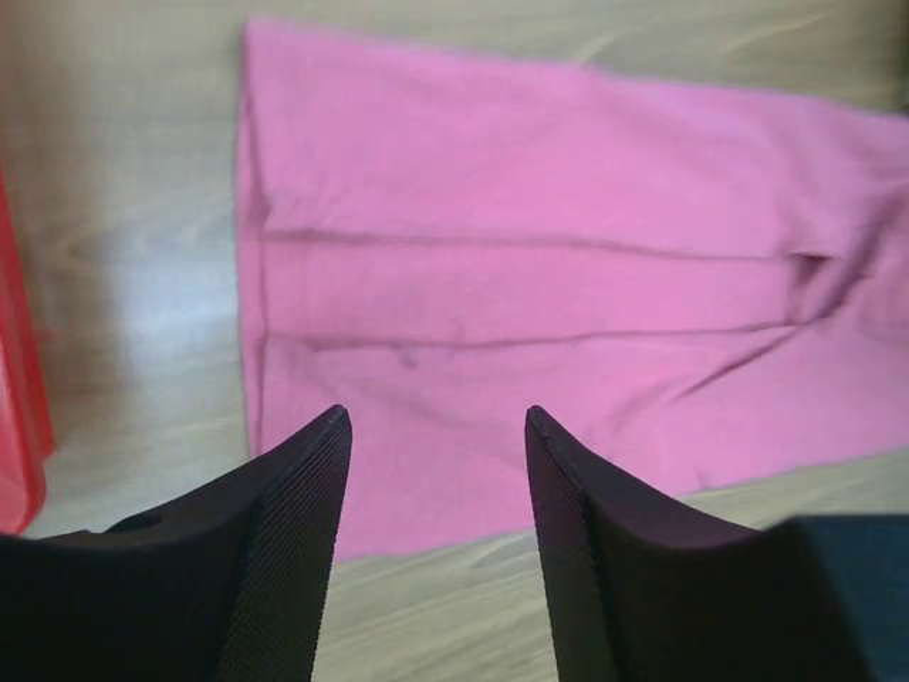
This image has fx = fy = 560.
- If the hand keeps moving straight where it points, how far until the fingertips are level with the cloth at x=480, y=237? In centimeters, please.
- 16.8 cm forward.
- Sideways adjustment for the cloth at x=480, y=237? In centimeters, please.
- Something like 1.9 cm to the right.
